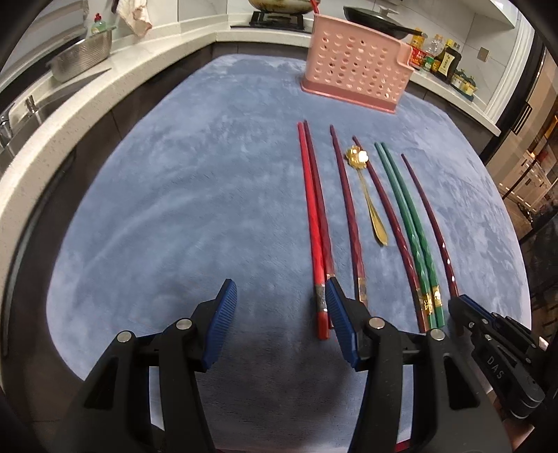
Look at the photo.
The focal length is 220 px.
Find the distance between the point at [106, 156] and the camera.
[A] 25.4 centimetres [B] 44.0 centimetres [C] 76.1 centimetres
[A] 25.4 centimetres
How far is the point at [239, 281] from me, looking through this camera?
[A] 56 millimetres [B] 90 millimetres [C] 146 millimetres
[C] 146 millimetres
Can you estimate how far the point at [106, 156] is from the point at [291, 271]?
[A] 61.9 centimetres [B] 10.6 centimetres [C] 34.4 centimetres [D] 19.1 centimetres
[C] 34.4 centimetres
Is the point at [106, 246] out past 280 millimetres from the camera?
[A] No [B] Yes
[A] No
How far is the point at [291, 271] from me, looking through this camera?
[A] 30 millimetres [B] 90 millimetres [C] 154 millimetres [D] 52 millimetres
[C] 154 millimetres
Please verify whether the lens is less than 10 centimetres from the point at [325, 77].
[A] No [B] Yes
[A] No
